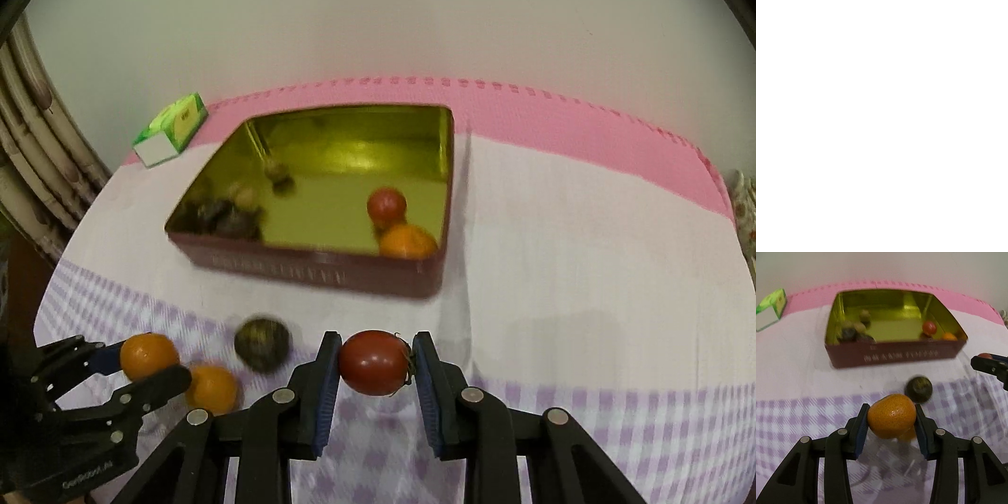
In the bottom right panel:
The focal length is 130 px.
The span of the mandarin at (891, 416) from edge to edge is 41 mm.
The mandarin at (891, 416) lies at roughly 93 mm from the camera.
